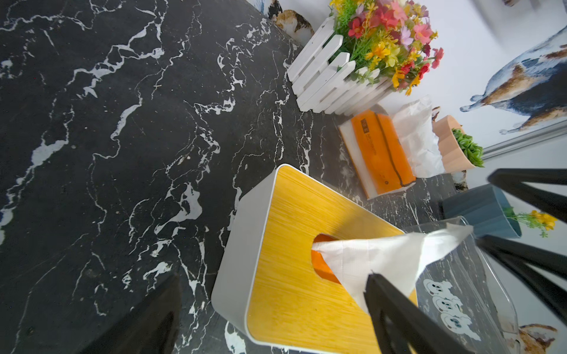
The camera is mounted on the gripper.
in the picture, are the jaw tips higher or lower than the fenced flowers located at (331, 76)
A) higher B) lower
B)
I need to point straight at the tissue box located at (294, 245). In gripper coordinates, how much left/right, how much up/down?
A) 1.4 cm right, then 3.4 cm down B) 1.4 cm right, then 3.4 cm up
A)
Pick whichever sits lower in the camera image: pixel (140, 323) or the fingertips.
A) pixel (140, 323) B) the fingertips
A)
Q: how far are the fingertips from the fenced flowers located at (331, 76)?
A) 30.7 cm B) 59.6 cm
A)
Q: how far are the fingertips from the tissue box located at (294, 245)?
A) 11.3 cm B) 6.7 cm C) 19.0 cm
B)
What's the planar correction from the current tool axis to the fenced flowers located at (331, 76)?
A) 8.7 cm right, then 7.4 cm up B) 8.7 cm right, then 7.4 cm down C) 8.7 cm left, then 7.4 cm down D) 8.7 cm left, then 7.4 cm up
A)
